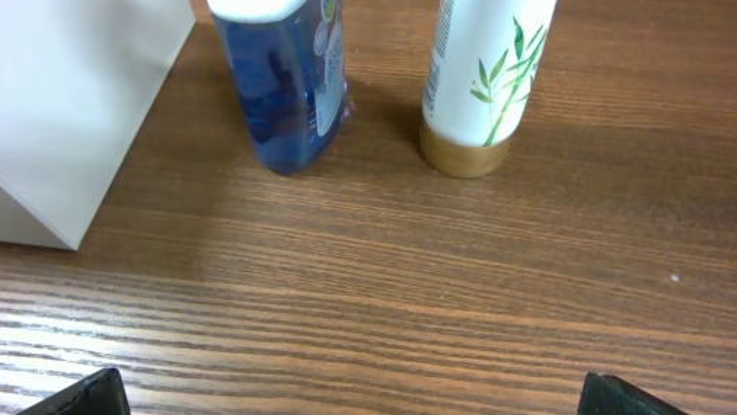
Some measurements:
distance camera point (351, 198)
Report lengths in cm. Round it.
25 centimeters
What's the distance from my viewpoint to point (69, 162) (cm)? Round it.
21 centimeters
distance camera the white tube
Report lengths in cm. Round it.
19 centimeters
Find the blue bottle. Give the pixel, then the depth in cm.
(286, 61), 19 centimeters
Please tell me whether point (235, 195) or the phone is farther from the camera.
Phone not visible
